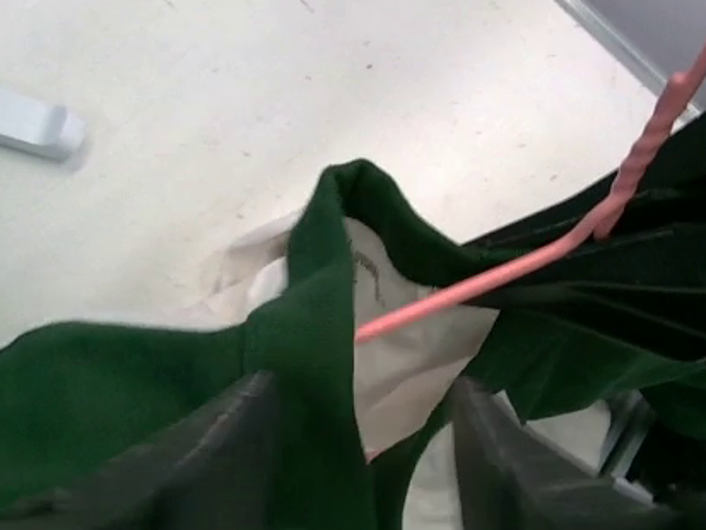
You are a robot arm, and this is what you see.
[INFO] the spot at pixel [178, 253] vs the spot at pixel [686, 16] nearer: the spot at pixel [178, 253]
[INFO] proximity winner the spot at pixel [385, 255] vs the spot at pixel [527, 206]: the spot at pixel [385, 255]
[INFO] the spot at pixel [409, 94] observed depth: 0.545 metres
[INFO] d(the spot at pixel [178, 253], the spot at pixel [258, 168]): 0.086 metres
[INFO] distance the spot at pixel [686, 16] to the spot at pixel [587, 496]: 0.666 metres
